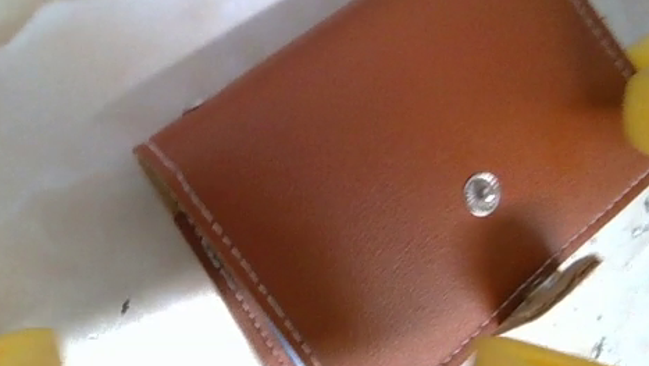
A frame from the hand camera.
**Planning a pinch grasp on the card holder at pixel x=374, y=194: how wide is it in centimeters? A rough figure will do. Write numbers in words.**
Seven centimetres.

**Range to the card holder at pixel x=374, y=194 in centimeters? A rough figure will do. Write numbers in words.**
Eleven centimetres.

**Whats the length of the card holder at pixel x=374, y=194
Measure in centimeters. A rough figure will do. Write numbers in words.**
Eleven centimetres.

